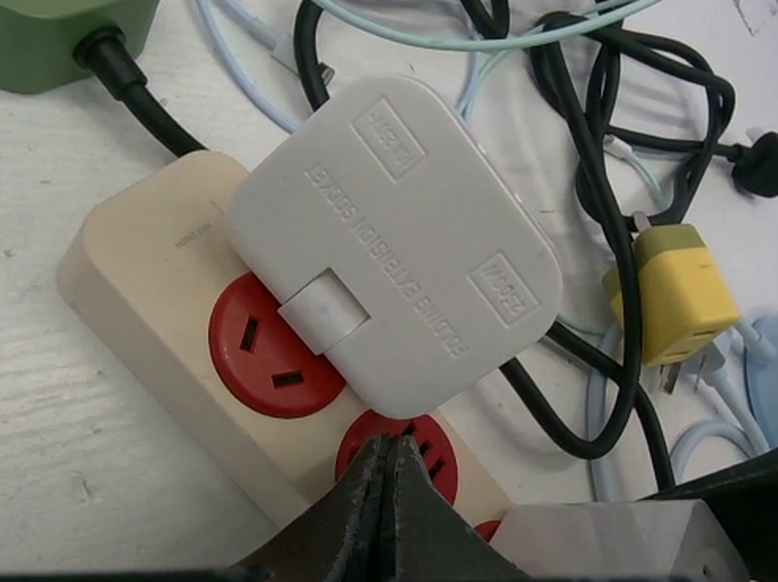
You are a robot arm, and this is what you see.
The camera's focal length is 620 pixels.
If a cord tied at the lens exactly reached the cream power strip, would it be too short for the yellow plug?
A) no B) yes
B
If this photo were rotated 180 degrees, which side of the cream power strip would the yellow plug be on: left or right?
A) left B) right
A
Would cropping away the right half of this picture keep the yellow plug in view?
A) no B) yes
A
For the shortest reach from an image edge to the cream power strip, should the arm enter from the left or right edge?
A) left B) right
A
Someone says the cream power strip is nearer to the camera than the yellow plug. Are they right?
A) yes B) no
A
